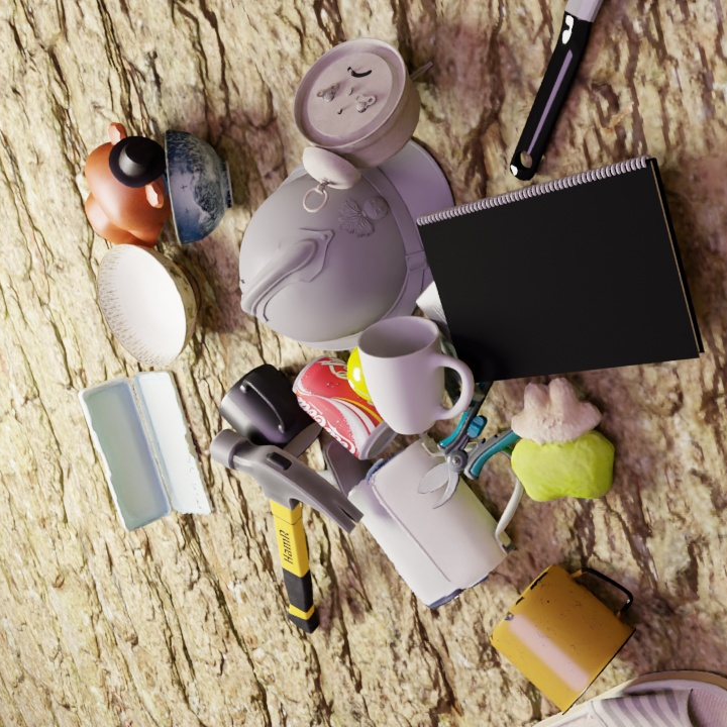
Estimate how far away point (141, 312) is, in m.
1.020
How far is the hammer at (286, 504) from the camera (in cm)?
102.3
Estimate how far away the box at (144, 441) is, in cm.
117.2
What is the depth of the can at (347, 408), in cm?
93.1
